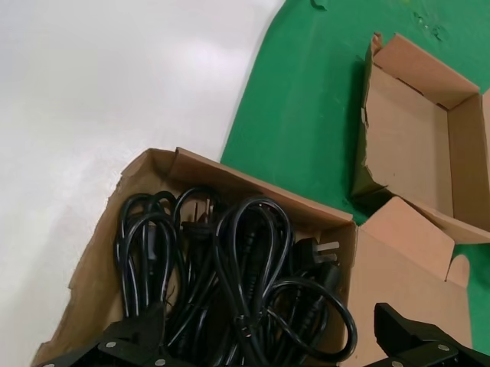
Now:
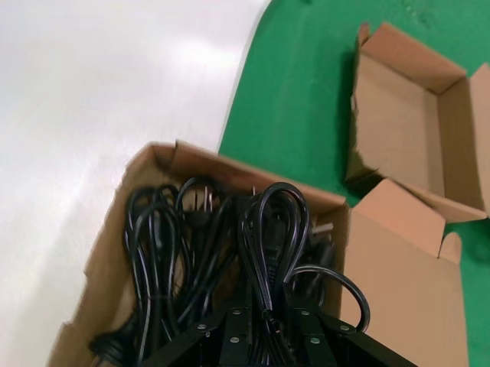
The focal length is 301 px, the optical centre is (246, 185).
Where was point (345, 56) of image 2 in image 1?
[356, 67]
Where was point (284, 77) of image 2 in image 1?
[292, 85]
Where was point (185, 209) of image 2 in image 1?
[183, 220]
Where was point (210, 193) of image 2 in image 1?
[212, 204]
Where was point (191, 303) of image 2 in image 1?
[185, 323]
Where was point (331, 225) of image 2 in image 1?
[336, 243]
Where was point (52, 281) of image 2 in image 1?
[35, 292]
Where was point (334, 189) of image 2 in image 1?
[340, 204]
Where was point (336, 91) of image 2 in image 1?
[345, 102]
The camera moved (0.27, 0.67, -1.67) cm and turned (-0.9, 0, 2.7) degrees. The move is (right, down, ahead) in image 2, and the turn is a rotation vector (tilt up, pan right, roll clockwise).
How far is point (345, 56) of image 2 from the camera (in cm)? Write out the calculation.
Same point in image 1: (356, 67)
Lens distortion: small
Without the rotation = (356, 67) rotated by (0.9, 0, -2.7) degrees = (351, 56)
Shift in x = 351 - 345 = 6 px, too small to triangulate
Estimated depth ≈ 46.5 cm
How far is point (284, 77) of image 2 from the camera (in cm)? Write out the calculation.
Same point in image 1: (292, 85)
Lens distortion: small
Without the rotation = (292, 85) rotated by (0.9, 0, -2.7) degrees = (287, 78)
Shift in x = 287 - 284 = 3 px, too small to triangulate
Estimated depth ≈ 40.4 cm
